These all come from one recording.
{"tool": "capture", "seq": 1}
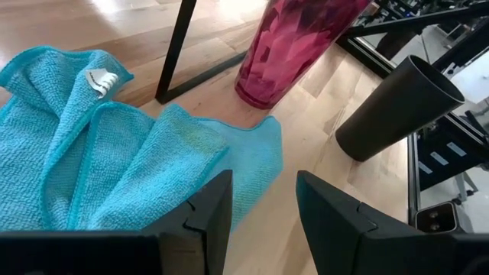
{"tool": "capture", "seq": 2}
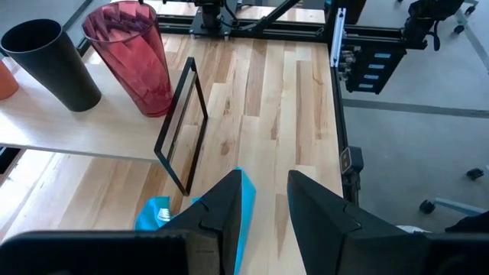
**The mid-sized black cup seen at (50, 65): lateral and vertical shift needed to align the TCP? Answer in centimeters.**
left 28.3, up 3.6

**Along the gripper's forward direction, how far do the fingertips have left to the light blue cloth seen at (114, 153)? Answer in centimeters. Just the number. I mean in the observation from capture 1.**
6.5

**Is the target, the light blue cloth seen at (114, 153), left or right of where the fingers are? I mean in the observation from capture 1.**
left

